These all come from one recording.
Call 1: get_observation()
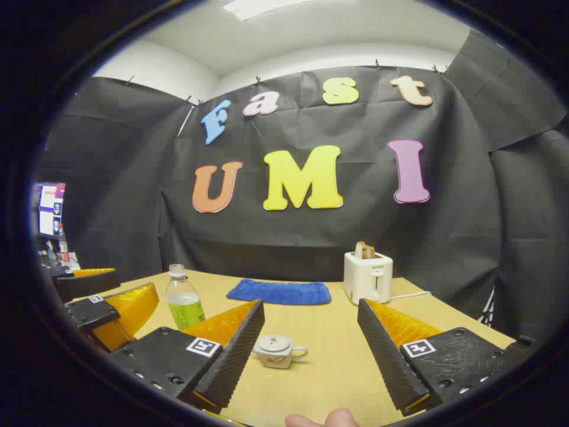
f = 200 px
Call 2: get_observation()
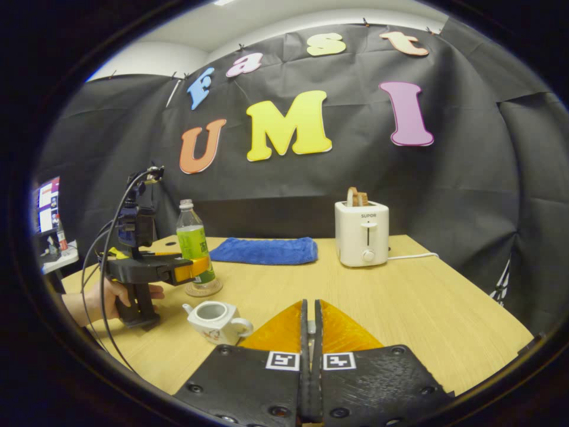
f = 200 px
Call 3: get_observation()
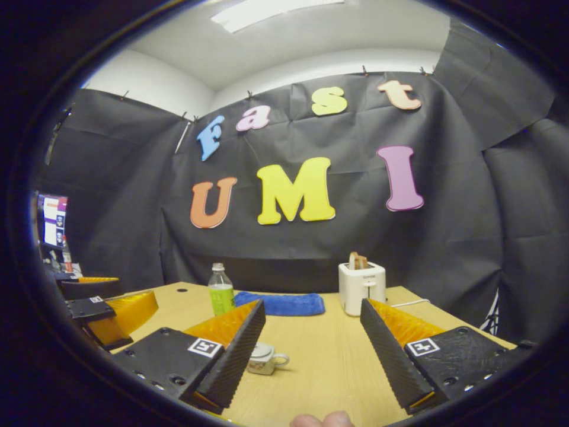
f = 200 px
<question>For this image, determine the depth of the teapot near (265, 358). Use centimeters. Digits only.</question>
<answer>23.3</answer>
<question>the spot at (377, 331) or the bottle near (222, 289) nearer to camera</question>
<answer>spot at (377, 331)</answer>
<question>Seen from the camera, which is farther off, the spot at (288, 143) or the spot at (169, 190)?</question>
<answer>spot at (169, 190)</answer>
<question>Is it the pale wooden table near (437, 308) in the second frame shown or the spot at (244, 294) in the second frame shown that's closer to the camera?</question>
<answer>pale wooden table near (437, 308) in the second frame shown</answer>
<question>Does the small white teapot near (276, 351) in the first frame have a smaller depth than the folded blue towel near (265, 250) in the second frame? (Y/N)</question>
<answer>Y</answer>
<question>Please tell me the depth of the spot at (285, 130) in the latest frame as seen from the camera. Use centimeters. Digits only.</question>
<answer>93.7</answer>
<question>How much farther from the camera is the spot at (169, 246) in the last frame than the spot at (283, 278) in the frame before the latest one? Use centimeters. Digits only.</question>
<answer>62.2</answer>
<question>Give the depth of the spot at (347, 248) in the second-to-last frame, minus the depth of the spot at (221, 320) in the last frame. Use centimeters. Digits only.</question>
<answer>32.5</answer>
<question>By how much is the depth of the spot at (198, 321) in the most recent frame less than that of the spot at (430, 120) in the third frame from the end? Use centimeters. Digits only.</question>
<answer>12.9</answer>
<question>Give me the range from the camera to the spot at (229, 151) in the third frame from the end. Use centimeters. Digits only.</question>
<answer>98.7</answer>
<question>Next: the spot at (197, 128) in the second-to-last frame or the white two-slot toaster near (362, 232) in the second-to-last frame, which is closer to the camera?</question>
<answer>white two-slot toaster near (362, 232) in the second-to-last frame</answer>
